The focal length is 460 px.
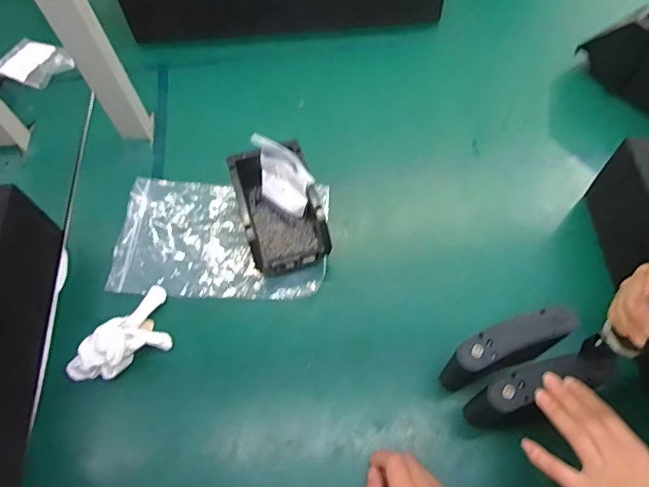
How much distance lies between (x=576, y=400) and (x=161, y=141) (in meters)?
0.67

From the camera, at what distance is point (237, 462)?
0.52 m

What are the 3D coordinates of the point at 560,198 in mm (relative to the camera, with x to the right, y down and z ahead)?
(348, -66, 680)

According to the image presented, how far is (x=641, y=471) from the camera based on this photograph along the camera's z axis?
0.36m

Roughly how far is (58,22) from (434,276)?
1.847ft

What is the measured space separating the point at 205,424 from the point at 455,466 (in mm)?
286

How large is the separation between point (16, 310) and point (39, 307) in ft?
0.13

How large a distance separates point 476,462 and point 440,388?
0.274ft

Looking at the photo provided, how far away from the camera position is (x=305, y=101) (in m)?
0.77

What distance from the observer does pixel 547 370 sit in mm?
438

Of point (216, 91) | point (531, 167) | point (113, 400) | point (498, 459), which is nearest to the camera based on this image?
point (498, 459)

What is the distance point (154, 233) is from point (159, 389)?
210 millimetres

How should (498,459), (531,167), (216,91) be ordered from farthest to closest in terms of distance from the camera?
(216,91), (531,167), (498,459)

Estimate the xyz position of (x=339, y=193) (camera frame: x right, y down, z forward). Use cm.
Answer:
(2.2, -7.4, 68.4)

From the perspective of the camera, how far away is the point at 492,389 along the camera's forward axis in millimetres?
432

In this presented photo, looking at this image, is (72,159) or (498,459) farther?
(72,159)

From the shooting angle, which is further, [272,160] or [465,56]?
[465,56]

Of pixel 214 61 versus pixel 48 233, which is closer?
pixel 48 233

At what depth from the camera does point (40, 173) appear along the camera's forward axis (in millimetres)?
730

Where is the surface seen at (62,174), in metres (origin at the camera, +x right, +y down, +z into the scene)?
(-0.406, -0.108, 0.716)

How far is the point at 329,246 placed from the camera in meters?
0.60

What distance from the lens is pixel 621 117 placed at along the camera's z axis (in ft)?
2.45

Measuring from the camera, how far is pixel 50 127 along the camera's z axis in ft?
2.53
